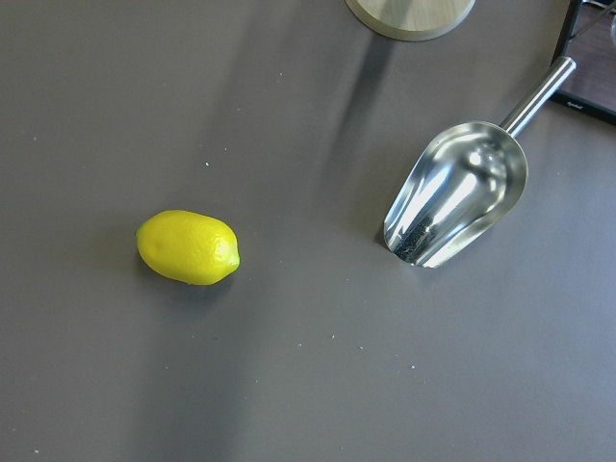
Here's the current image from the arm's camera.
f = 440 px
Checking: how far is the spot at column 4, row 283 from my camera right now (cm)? 41.0
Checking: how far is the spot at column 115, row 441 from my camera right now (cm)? 39.9
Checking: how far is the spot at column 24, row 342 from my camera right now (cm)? 40.4
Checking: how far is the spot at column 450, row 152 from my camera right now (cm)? 41.8
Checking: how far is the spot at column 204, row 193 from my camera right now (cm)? 43.2
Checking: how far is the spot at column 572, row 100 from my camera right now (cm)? 46.4
